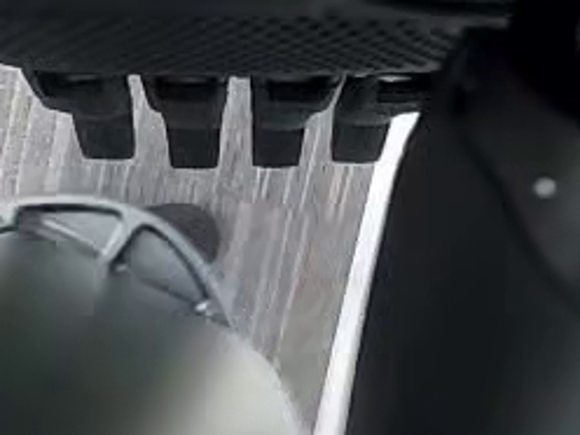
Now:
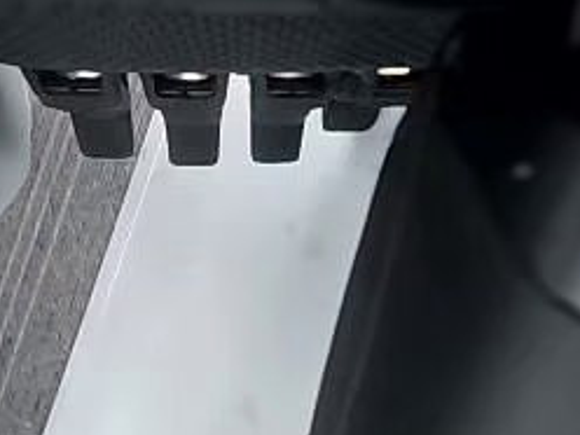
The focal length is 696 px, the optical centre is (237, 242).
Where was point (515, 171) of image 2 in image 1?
on the gripper
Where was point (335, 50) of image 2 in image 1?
on the gripper
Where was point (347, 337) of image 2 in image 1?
on the gripper
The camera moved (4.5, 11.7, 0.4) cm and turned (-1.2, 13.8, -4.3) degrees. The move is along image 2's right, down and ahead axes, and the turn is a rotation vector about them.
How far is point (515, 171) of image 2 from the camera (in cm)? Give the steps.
In image 1: it moves with the camera, so can't triangulate
Depth by eye ~ 4.6 cm
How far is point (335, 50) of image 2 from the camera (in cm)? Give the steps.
In image 1: it moves with the camera, so can't triangulate
Depth by eye ~ 7.3 cm
